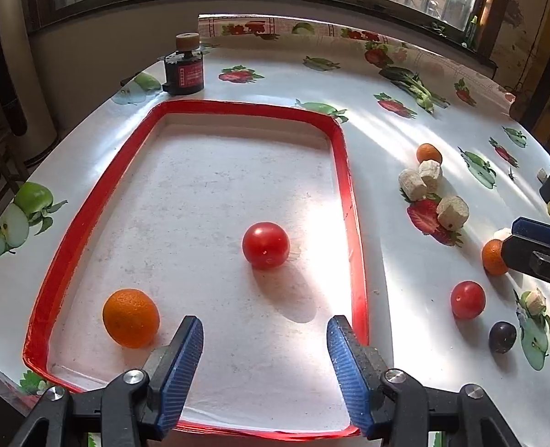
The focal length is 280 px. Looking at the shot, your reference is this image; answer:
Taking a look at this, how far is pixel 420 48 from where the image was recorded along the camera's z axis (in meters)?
0.507

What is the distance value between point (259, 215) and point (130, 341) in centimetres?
13.7

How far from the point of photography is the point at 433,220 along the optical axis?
0.256 metres

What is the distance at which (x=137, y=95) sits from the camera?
34.6 centimetres

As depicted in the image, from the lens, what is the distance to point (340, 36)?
1.620 ft

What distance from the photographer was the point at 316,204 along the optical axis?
0.244 m

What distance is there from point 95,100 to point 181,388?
6.562 ft

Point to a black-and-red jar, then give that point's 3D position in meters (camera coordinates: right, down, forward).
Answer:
(185, 72), at (-0.124, -0.217, 0.345)

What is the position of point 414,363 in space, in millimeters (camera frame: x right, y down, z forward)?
(100, 95, 163)

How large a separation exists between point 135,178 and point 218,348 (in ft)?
0.584

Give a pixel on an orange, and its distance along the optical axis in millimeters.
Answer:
(131, 318), 133 millimeters

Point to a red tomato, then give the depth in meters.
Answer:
(266, 245), 0.179 meters

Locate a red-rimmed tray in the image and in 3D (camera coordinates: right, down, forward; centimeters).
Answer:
[354, 223], at (5.8, 0.0, 20.0)

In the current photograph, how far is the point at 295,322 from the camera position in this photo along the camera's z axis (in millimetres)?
174

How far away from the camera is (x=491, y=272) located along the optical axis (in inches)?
8.36

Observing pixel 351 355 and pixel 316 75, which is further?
pixel 316 75

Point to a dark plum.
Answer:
[501,336]

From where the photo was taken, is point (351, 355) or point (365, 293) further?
point (365, 293)

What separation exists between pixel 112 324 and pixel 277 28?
1.939 feet

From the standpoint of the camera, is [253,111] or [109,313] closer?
[109,313]

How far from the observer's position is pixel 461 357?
0.166 meters

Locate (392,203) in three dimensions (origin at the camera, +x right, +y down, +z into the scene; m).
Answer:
(0.117, -0.022, 0.263)
